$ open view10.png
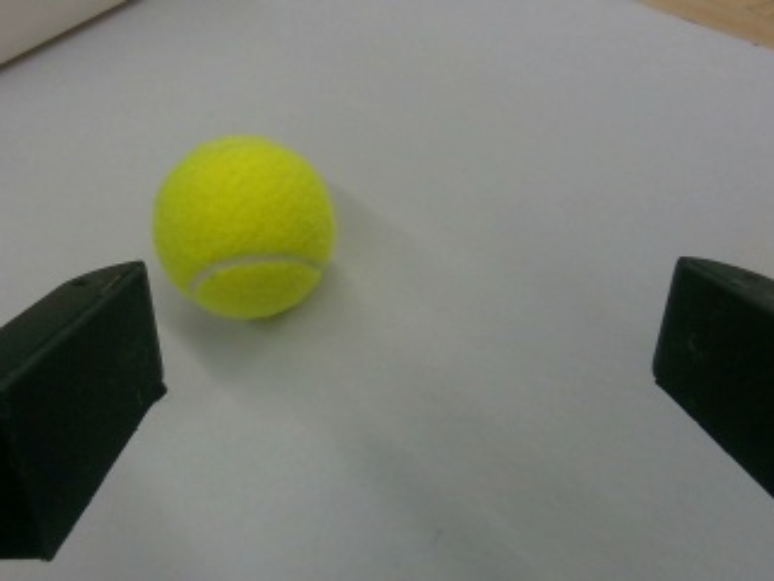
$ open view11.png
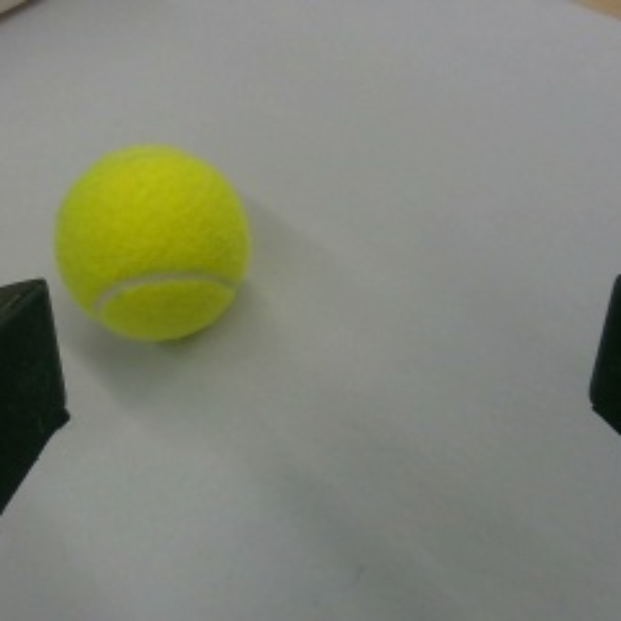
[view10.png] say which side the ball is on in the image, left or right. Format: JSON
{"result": "left"}
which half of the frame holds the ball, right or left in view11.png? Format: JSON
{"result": "left"}
